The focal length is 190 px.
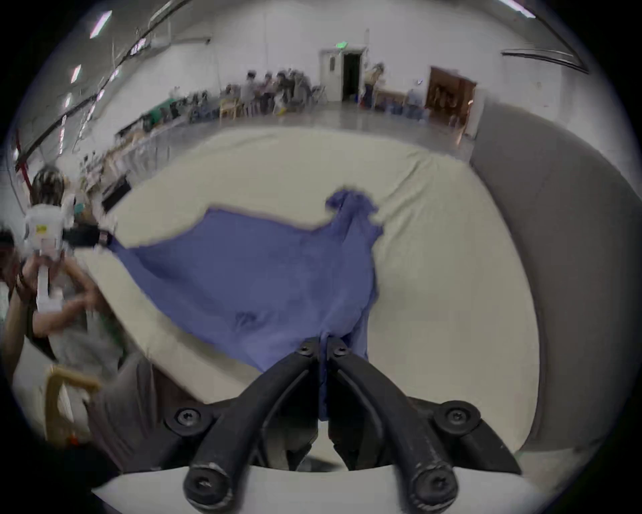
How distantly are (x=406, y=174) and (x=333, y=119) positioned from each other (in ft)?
12.131

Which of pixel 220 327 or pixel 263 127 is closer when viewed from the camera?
pixel 220 327

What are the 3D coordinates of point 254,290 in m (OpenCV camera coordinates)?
(-0.132, 0.066, 0.357)

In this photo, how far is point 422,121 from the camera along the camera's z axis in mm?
4187

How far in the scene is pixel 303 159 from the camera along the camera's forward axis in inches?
30.31

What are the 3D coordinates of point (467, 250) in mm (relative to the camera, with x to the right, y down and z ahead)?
(430, -21, 450)

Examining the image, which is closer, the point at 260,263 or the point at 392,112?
the point at 260,263

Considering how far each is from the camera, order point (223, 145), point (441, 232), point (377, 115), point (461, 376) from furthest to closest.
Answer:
point (377, 115) > point (223, 145) > point (441, 232) > point (461, 376)

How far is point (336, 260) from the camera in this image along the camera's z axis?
40.1 cm

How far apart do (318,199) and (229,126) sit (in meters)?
4.565

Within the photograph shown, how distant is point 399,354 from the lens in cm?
29.6

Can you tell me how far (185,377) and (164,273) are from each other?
0.815ft

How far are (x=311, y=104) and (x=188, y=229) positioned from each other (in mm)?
5671

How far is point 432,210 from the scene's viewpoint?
1.823 feet

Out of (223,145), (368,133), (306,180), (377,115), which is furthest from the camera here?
(377,115)

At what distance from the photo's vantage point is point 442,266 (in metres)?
0.417

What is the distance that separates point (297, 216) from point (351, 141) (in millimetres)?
729

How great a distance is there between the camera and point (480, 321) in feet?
1.047

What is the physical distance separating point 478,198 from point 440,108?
305.36 inches

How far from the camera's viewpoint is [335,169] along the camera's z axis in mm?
701

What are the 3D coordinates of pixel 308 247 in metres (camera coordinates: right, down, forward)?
(-0.029, -0.022, 0.427)

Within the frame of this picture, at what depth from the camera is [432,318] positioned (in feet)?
1.103

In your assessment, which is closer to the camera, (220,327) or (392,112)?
(220,327)
